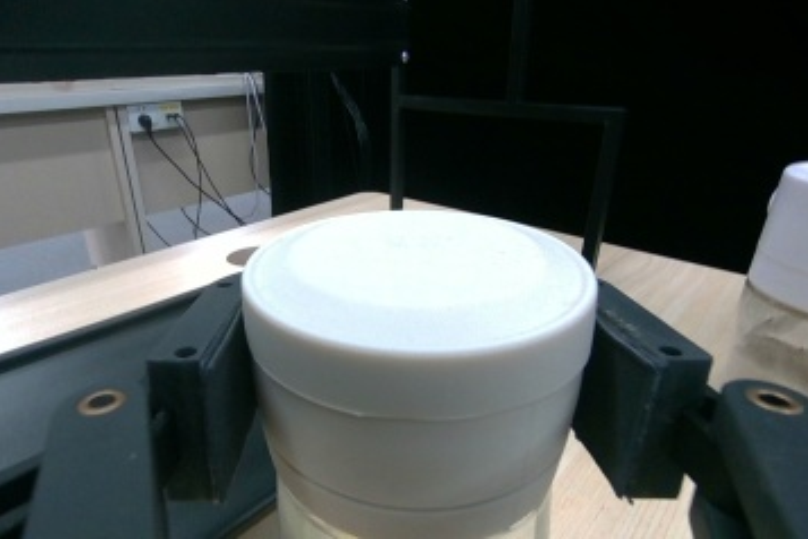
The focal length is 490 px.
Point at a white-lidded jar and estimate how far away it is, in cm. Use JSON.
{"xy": [415, 370], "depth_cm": 6.4}
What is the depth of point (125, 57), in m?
0.24
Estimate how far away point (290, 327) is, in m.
0.07
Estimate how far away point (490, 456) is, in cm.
7.1
